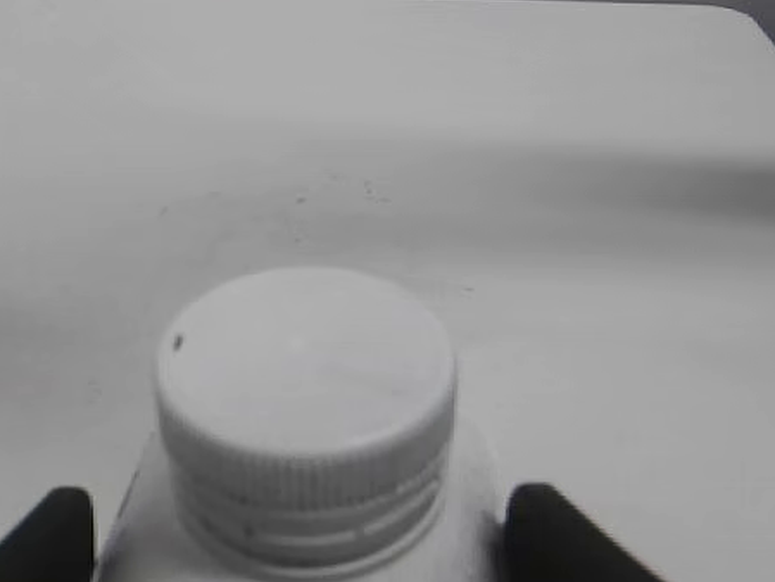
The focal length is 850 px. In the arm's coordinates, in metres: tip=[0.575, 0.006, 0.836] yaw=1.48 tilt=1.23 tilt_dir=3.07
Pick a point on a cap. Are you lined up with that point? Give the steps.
Cap: at (308, 387)
Spot straight below the gripper: (300, 552)
Offset right in the picture ≈ 0.001 m
Offset up in the picture ≈ -0.002 m
Picture right, in the arm's axes = (cos(yaw), sin(yaw)) = (cos(1.48), sin(1.48)) = (0.091, 0.996)
Picture up, in the arm's axes = (-sin(yaw), cos(yaw)) = (-0.996, 0.091)
Move = offset right * picture right + offset up * picture up = 0.001 * (0.091, 0.996) + (-0.002) * (-0.996, 0.091) = (0.002, 0.001) m
New position = tip + move = (0.575, 0.006) + (0.002, 0.001) = (0.577, 0.007) m
Length of the move = sqrt(0.002^2 + 0.001^2) = 0.002 m
Lined up (within 0.02 m)? 0.002 < 0.02, so yes
